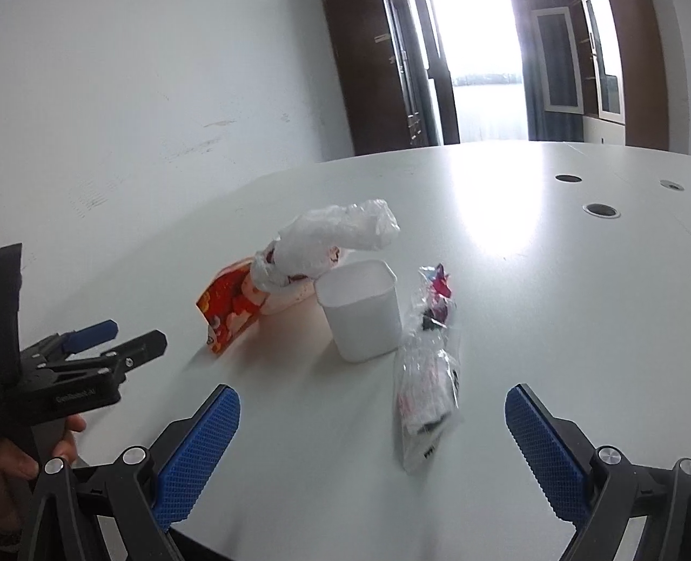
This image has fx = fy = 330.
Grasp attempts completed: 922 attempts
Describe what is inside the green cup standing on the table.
The cup-like container on the table is white, not green, and its contents can't be clearly seen.
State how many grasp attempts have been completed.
922 attempts
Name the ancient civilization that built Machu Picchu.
Machu Picchu was built by the Inca civilization.
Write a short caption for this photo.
Gripper facing a cup and plastic packaging
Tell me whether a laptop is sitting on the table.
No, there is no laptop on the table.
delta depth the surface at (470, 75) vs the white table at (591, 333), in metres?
2.499 m
